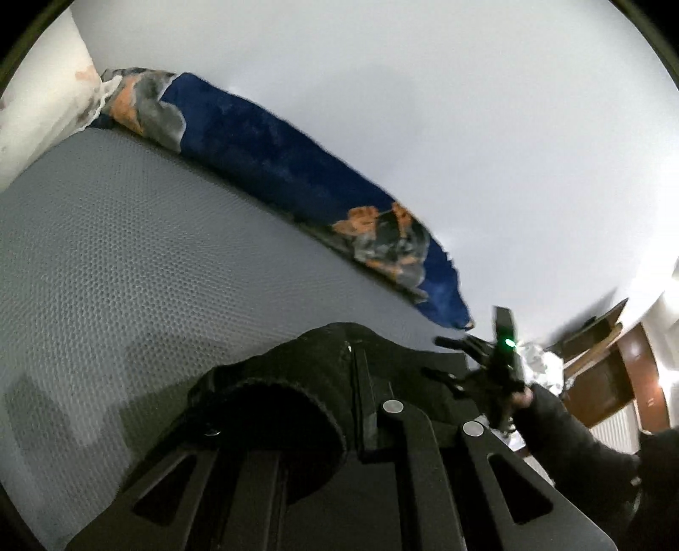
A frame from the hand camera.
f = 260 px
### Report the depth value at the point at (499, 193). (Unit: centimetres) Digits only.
46.6

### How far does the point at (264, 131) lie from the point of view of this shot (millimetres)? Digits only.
275

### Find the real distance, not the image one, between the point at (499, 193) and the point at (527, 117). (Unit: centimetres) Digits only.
18.9

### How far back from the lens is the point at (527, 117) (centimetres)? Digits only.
32.5

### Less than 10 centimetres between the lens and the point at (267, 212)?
no

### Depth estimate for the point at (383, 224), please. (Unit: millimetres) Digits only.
411

